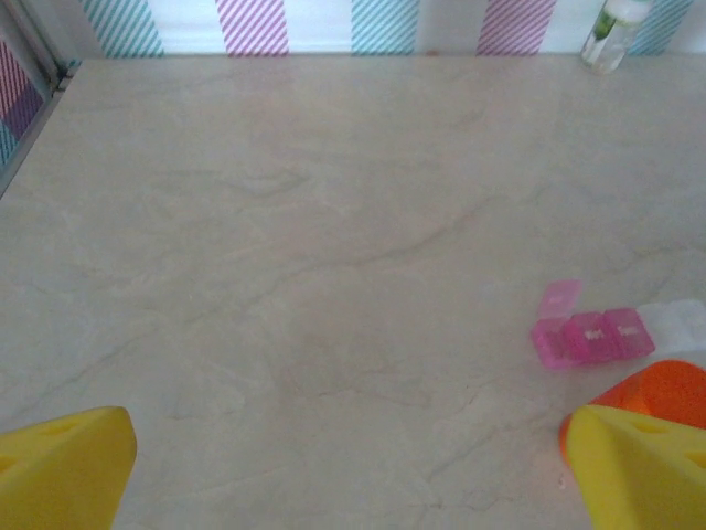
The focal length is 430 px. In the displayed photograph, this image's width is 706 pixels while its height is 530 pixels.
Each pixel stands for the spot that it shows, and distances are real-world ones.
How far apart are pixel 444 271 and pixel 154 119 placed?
15.46 inches

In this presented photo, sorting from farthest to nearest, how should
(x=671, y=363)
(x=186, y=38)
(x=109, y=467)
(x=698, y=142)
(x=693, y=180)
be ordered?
(x=186, y=38) > (x=698, y=142) > (x=693, y=180) > (x=671, y=363) > (x=109, y=467)

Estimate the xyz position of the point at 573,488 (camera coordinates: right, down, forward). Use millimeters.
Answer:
(159, 156, 300)

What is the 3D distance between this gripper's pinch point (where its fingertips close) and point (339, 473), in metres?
0.24

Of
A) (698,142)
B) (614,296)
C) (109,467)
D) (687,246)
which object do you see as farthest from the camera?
(698,142)

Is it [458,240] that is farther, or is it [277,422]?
[458,240]

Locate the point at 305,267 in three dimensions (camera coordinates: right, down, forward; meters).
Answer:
(-0.039, 0.001, 0.405)

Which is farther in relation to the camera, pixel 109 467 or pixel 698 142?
pixel 698 142

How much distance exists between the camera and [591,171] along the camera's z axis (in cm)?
47.5

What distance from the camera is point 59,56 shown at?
1.995 feet

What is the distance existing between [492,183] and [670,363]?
0.878 ft

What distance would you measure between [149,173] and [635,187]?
1.734 ft

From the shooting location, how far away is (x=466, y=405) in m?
0.33

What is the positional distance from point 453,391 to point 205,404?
0.19 metres

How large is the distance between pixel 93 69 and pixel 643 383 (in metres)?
0.70

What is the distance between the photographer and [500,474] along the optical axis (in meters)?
0.31

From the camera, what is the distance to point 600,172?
47.4 centimetres

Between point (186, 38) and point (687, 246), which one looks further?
point (186, 38)

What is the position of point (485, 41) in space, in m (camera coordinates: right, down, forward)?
(0.192, -0.310, 0.593)

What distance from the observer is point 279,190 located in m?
0.46

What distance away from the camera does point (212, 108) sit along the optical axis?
1.766 ft

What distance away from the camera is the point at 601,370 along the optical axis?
34.8 cm

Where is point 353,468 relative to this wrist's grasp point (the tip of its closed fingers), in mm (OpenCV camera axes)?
(4, 109, 216)

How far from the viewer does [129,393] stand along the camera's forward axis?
33.9 cm

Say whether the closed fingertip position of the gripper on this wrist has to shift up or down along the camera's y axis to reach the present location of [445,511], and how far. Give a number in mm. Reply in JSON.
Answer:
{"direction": "down", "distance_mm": 132}

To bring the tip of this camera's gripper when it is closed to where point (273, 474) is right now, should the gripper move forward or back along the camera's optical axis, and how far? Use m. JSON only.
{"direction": "forward", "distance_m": 0.213}

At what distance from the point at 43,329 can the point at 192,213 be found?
166 mm
